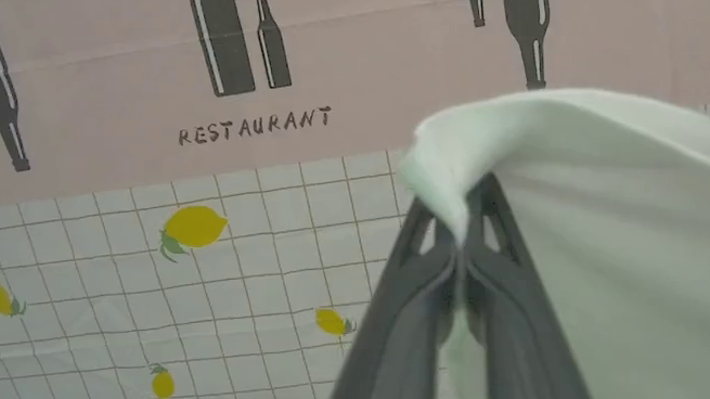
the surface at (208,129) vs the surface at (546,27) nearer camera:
The surface at (546,27).
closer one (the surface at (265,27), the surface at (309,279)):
The surface at (265,27).
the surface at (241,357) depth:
65 centimeters.
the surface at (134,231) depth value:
62 centimeters.
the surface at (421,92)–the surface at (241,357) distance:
37 centimeters.
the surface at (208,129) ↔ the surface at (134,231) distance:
15 centimeters.
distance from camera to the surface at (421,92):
52 centimeters.
